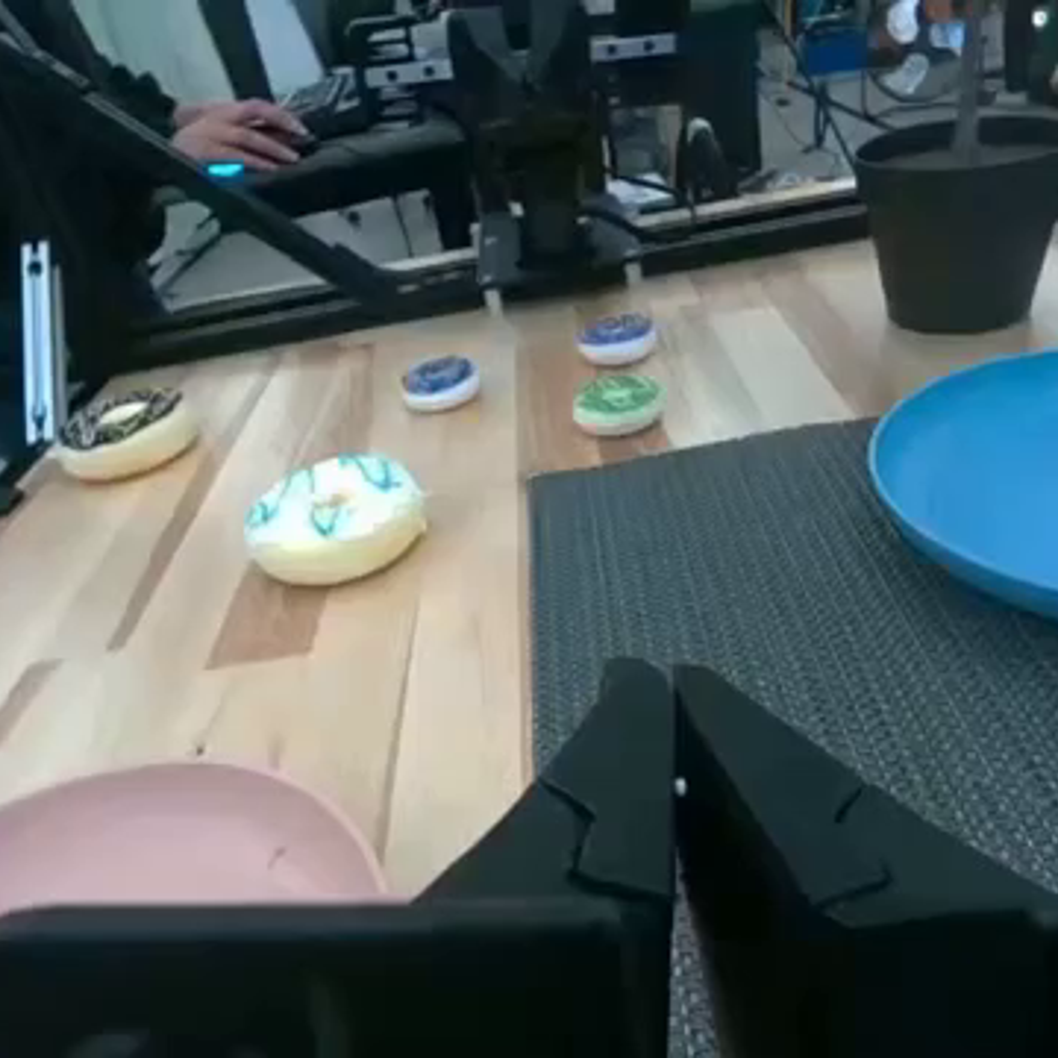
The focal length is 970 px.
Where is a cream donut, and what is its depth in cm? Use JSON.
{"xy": [333, 524], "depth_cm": 42.3}
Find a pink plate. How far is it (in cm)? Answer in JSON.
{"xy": [171, 833], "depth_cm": 30.3}
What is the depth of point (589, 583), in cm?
40.4
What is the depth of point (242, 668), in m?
0.393
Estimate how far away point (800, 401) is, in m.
0.518
